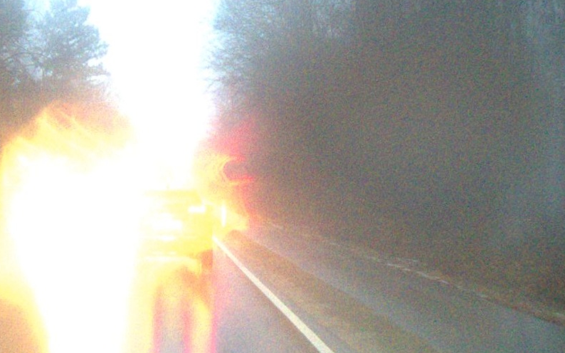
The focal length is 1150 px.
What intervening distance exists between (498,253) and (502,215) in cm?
1172

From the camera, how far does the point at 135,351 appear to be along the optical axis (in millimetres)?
20663

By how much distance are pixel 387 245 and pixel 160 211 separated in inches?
902

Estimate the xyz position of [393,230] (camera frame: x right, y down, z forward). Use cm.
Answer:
(407, 189, 4261)

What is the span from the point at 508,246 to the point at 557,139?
7049 mm

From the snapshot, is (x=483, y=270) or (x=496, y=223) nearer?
(x=483, y=270)

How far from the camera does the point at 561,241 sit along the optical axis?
83.7ft

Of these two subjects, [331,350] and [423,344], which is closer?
[331,350]

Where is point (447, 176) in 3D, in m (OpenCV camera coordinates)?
(5.90, -0.01, 41.85)

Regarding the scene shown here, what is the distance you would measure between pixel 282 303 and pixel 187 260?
5227mm

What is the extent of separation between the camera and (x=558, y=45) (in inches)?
1068

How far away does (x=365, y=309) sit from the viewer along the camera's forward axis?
15.5 metres

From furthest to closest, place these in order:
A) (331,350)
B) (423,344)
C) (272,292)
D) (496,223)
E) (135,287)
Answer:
(496,223) > (135,287) > (272,292) > (423,344) > (331,350)

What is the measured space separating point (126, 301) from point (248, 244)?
2.45m

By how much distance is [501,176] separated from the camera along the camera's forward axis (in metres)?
42.8

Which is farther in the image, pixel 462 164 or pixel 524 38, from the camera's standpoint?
pixel 462 164

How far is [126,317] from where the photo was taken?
20747mm

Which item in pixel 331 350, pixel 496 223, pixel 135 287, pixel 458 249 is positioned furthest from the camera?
pixel 496 223

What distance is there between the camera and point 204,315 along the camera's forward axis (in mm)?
20893

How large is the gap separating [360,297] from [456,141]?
2880cm

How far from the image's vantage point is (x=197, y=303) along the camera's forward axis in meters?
20.9

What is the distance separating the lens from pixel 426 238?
38.6 metres

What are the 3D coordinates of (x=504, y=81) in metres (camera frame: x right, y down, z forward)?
(5.90, -2.41, 31.29)
